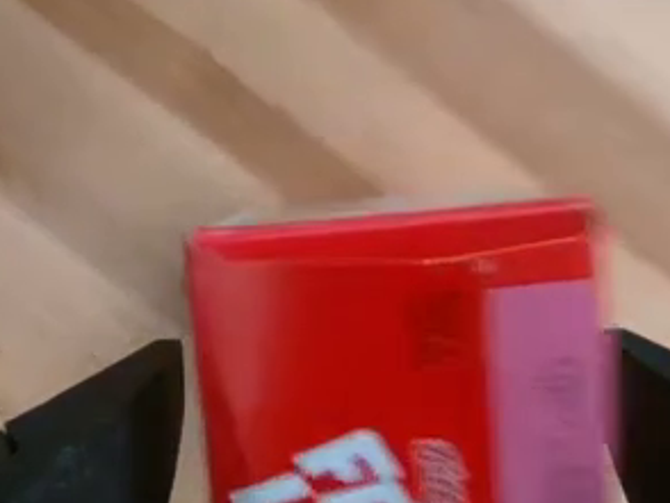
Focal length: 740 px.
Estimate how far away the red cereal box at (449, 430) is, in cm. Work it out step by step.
Real span ≈ 4.2 cm
Endpoints: (208, 449), (608, 419)
Span in the image = √((608 − 208)² + (449 − 419)²) = 401 px
Depth = focal length × real span ÷ span in the image = 740 × 4.2 ÷ 401 = 7.8 cm
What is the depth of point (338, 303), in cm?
7.4
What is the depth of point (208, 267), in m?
0.07
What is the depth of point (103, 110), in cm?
19.0
